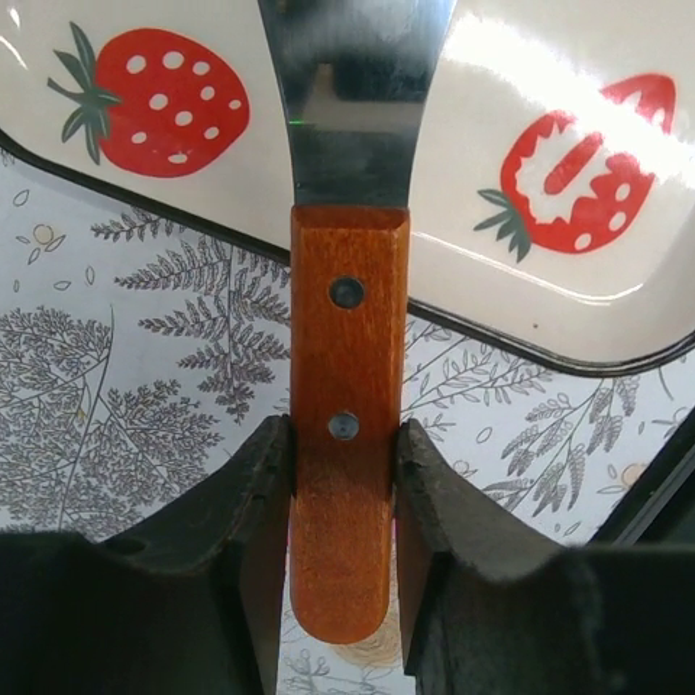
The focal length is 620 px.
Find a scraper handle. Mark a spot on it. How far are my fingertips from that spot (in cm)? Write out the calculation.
Where the fingertips would meet: at (341, 432), depth ~ 14.9 cm
Scraper handle: at (349, 239), depth ~ 11.5 cm
Forward = object depth - fingertip depth = 11.5 - 14.9 = -3.4 cm
Right of the fingertips ~ 0.2 cm
Down from the fingertips ~ -4.0 cm
Distance = sqrt(forward**2 + right**2 + down**2) = sqrt((-3.4)**2 + 0.2**2 + (-4.0)**2) = 5.3 cm
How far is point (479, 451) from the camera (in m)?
0.242
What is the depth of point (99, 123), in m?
0.201
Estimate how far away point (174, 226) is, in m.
0.219
